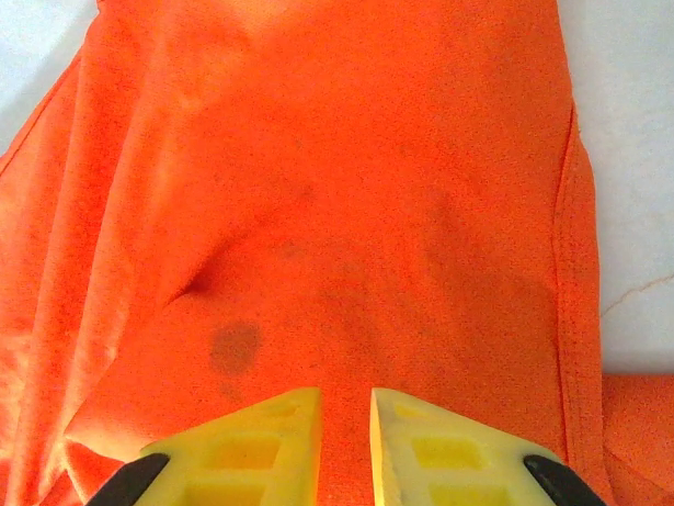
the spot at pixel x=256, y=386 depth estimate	171 millimetres
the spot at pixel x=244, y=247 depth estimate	200 millimetres
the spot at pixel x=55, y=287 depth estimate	244 millimetres
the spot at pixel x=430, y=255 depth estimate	168 millimetres
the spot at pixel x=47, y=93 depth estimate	245 millimetres
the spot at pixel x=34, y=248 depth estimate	260 millimetres
